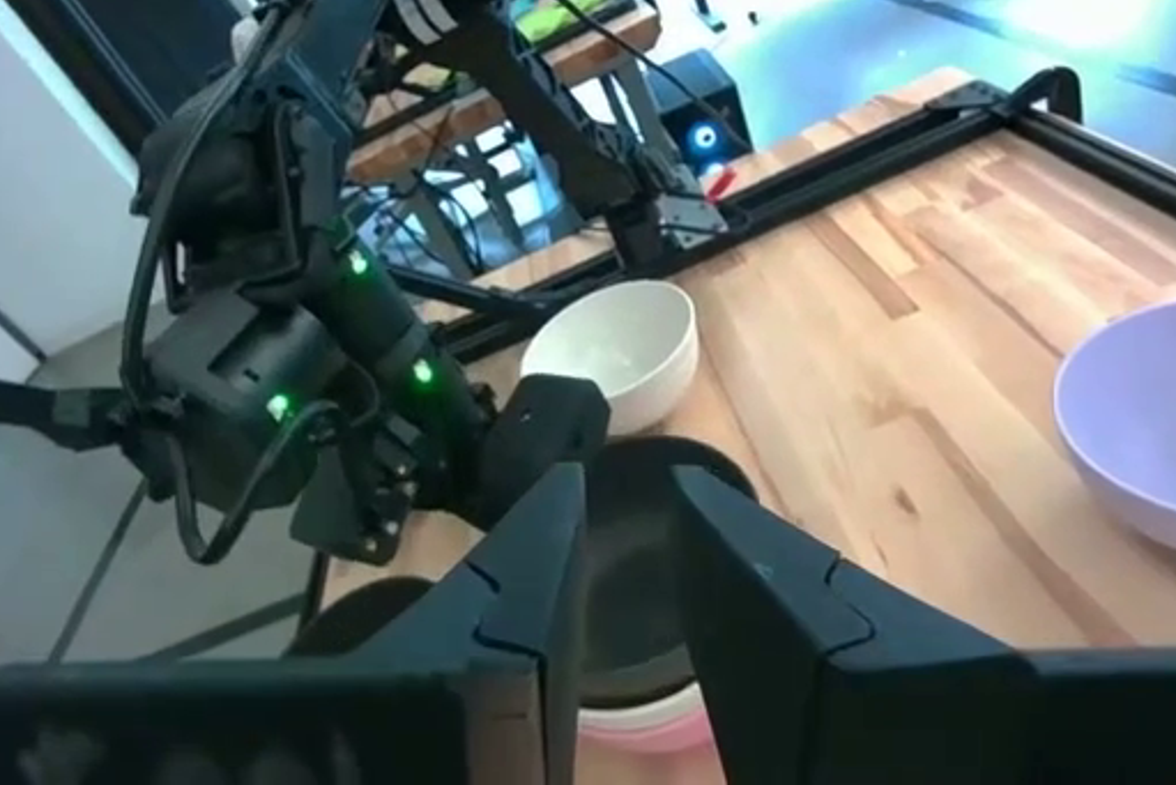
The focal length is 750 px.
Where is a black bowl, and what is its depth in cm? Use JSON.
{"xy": [638, 668], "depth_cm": 33.6}
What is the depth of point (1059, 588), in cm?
38.8
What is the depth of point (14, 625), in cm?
259.3
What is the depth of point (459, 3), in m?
0.483
